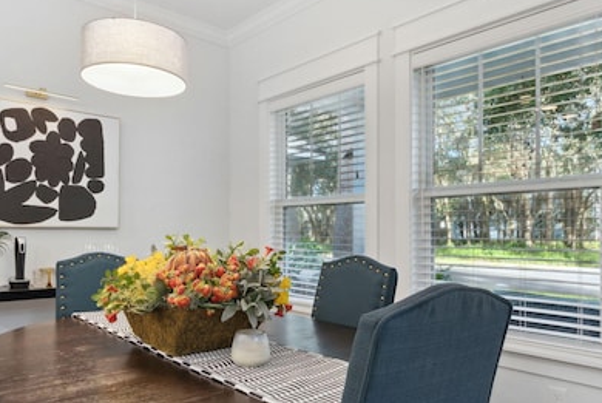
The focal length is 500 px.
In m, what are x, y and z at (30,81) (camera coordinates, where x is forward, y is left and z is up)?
(3.09, 1.70, 0.75)

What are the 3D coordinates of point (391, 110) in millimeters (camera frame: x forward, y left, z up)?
(2930, -506, 511)

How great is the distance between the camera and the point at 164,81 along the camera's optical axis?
7.52 feet

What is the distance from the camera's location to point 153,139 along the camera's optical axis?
12.0 feet

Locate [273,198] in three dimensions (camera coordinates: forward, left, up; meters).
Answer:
(3.78, 0.21, 0.02)

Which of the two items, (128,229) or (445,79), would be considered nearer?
(445,79)

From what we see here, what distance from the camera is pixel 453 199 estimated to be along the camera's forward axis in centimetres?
270

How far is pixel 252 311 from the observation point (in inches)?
56.7

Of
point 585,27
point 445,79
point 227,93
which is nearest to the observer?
point 585,27

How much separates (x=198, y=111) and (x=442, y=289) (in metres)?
3.37

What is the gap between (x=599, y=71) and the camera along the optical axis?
2.21m

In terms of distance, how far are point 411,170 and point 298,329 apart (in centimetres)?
123

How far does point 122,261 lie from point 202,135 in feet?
5.44

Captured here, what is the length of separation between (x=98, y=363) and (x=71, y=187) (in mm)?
2027

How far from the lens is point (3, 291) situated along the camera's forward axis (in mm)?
2616

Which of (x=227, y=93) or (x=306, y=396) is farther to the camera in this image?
(x=227, y=93)

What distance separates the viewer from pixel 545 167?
234 centimetres

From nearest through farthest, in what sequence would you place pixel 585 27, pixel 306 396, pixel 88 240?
pixel 306 396 < pixel 585 27 < pixel 88 240

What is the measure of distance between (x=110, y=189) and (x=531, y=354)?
2.68 metres

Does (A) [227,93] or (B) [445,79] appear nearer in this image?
(B) [445,79]

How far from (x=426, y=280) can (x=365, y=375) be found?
2066mm

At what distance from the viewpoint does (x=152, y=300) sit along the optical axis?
1455mm

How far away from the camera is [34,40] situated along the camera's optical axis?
3.13 metres
